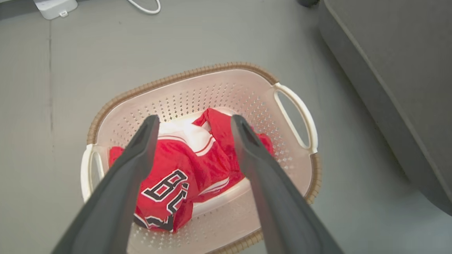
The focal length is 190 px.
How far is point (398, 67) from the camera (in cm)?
32.4
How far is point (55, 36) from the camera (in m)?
0.474
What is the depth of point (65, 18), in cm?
49.6
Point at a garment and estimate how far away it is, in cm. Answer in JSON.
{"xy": [195, 169], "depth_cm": 30.5}
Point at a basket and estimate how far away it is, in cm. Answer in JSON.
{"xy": [232, 87], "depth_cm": 34.9}
